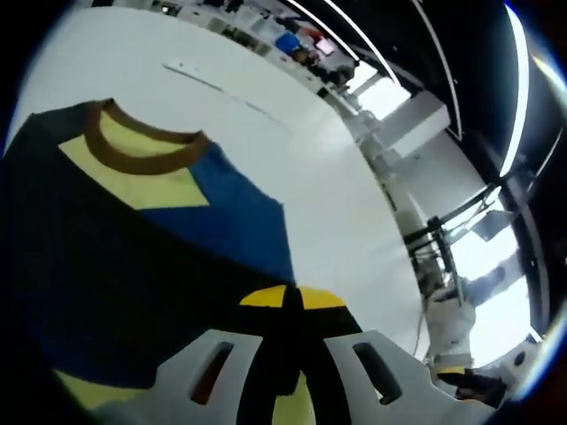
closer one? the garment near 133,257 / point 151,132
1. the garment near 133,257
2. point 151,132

1.

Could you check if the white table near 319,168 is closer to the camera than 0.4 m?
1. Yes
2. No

1.

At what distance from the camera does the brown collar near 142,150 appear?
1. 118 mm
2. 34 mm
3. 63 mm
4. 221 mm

1.

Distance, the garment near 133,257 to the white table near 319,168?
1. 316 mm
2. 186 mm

1.

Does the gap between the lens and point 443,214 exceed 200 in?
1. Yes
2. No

2.

